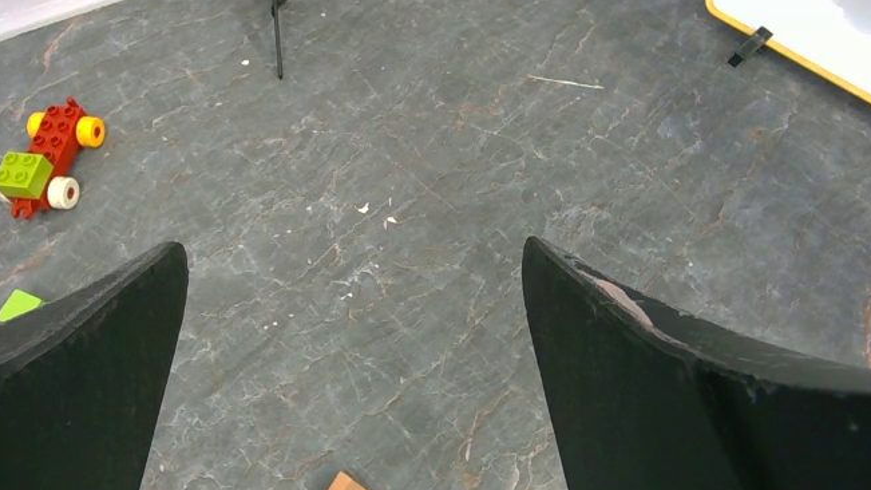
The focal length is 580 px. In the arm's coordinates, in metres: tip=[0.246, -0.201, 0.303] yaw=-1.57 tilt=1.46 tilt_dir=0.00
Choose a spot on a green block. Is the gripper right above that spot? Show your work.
Green block: at (22, 177)
Where the gripper would land: (374, 442)
Offset right in the image ≈ -0.274 m
Offset up in the image ≈ 0.189 m
Image right, in the arm's axes = (cos(yaw), sin(yaw)) = (cos(-1.57), sin(-1.57)) = (0.001, -1.000)
Image up, in the arm's axes = (-sin(yaw), cos(yaw)) = (1.000, 0.001)
Move = offset right × image right + offset up × image up = -0.274 × (0.001, -1.000) + 0.189 × (1.000, 0.001) = (0.189, 0.274) m
Goal = tip + move = (0.246, -0.201) + (0.189, 0.274) = (0.435, 0.073) m
Length of the move = √(0.189² + 0.274²) = 0.333 m
Lined up (within 0.02 m)? 0.333 ≥ 0.02, so no
